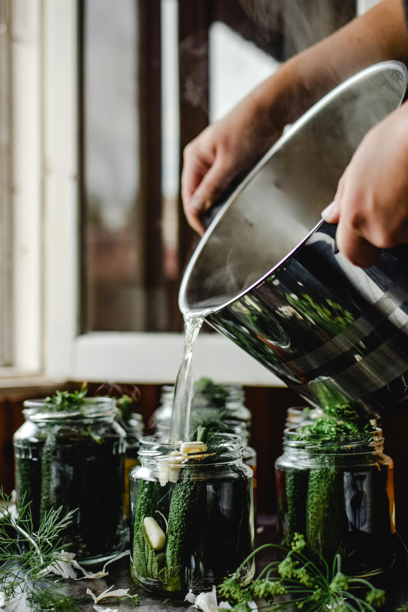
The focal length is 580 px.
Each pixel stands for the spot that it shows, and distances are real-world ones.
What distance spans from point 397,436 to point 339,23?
27.7 inches

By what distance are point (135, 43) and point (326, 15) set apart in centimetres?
52

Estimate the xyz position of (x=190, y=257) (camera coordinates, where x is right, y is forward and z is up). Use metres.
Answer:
(-0.03, 1.26, 0.10)

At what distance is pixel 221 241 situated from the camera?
0.76 metres

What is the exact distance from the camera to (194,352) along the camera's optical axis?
1139 mm

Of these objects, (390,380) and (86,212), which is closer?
(390,380)

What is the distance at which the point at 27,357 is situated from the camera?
4.55 feet

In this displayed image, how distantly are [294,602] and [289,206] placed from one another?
471mm

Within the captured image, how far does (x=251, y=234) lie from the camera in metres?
0.78

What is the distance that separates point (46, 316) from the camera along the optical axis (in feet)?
4.55

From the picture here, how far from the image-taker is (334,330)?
0.52m

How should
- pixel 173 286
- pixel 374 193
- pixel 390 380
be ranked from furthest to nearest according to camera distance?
pixel 173 286 > pixel 390 380 > pixel 374 193

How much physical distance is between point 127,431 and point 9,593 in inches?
11.7

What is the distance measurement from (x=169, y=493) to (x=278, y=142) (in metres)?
0.46

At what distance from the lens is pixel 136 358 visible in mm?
1238

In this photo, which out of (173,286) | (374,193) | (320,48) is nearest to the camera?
(374,193)

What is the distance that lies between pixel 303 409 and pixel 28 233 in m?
0.89

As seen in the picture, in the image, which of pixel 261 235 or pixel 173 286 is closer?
pixel 261 235

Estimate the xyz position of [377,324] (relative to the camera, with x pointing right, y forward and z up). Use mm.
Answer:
(153, 512, -17)

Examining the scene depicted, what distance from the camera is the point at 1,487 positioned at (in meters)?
0.69

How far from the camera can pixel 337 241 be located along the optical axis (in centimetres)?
46

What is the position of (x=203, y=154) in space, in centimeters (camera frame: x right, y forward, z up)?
(0, 83, 22)

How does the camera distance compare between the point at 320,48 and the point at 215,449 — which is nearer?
the point at 215,449
